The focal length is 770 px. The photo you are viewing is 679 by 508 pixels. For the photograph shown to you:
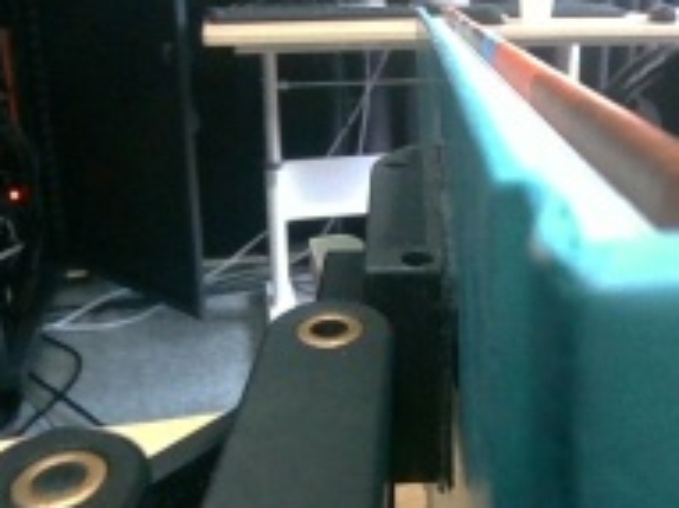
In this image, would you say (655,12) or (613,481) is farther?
(655,12)

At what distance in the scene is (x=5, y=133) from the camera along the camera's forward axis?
5.988 ft

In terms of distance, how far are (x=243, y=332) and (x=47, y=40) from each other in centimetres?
82.9

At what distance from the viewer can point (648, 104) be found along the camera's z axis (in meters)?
0.98

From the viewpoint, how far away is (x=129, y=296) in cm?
213.6

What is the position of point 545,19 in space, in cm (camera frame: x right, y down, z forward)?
(43.0, -48.9, 154.5)

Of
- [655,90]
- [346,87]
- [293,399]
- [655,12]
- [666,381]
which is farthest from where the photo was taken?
[346,87]

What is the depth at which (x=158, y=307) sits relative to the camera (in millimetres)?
2085

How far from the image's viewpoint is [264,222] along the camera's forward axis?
6.943 ft

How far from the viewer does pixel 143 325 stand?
6.528ft

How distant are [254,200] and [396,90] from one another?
495 millimetres

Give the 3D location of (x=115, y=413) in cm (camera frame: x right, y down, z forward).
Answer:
(-44.5, 31.8, 163.3)

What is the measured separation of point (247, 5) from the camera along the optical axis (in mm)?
1751

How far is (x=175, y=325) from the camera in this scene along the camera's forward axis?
1.98 m

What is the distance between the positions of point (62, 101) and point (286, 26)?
0.66m

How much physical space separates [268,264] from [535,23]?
989mm

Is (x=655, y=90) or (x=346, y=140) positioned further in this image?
(x=346, y=140)

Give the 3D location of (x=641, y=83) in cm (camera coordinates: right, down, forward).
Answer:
(38.4, -21.6, 93.7)

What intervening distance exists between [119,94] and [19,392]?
2.101 ft

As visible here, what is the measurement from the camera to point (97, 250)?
6.368 ft

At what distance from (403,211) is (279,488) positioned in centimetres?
5.1

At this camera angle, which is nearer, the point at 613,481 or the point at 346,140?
the point at 613,481

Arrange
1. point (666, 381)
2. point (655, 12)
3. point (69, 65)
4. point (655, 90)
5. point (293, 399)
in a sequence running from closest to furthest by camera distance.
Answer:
1. point (666, 381)
2. point (293, 399)
3. point (655, 90)
4. point (655, 12)
5. point (69, 65)
